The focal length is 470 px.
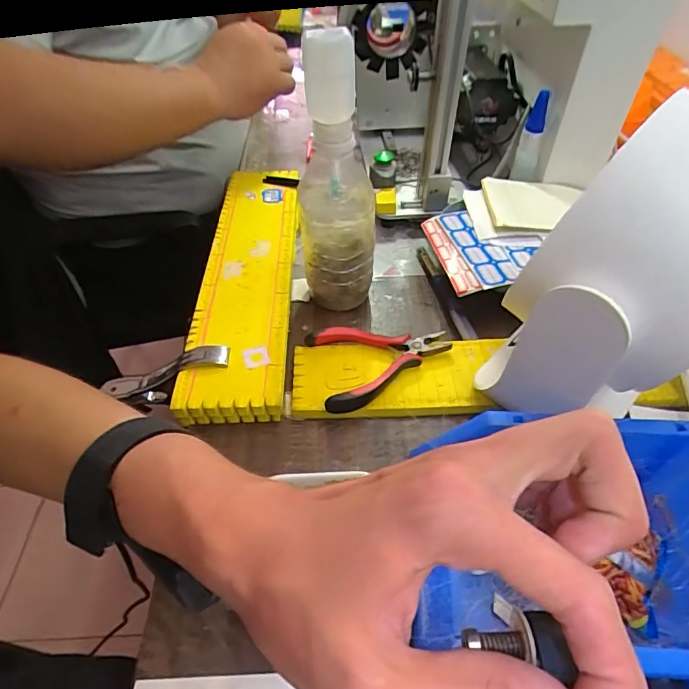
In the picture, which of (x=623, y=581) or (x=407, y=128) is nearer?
(x=623, y=581)

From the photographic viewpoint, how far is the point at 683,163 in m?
0.205

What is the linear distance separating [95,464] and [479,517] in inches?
6.53

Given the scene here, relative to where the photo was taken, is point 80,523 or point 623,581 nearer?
point 80,523

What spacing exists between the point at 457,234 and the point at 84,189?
20.57 inches

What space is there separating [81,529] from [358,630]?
0.151 meters

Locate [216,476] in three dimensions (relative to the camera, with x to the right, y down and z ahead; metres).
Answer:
(-0.052, 0.054, 0.191)

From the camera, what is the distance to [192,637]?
0.861ft

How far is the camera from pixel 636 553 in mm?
258

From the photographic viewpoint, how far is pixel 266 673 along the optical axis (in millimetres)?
249

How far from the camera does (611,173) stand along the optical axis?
0.712ft

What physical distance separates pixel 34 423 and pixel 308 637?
0.185m

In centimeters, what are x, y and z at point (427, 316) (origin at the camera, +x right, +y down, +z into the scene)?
(7.7, -2.6, 43.3)

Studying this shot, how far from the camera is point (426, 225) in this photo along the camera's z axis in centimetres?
46.3

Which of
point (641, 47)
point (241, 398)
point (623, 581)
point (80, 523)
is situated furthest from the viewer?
point (641, 47)

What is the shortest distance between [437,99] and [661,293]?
0.266 m

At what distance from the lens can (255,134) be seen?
0.736m

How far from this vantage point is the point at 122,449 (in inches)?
8.14

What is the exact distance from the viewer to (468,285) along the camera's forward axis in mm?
396

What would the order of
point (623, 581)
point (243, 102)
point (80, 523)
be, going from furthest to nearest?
point (243, 102), point (623, 581), point (80, 523)

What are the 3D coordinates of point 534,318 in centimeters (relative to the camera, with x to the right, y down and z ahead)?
(10.6, -1.4, 26.0)

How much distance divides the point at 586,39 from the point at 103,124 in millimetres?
684

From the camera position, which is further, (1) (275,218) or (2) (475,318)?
(1) (275,218)
